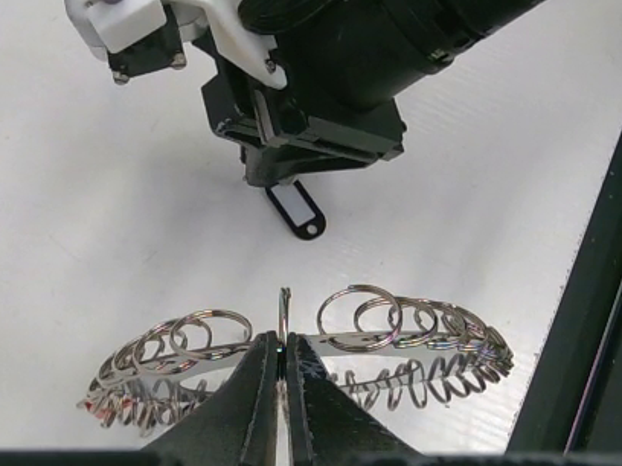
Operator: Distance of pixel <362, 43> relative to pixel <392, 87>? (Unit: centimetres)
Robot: approx 2.4 centimetres
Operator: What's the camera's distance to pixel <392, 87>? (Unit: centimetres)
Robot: The camera is 24.0 centimetres from pixel <392, 87>.
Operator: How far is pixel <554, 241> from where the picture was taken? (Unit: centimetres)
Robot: 36.6 centimetres.
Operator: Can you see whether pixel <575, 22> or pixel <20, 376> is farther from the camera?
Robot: The more distant is pixel <575, 22>.
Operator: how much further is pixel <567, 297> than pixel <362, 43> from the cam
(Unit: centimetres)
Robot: Pixel <567, 297> is 13.0 centimetres farther back.
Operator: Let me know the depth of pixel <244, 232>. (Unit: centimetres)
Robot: The camera is 35.0 centimetres from pixel <244, 232>.
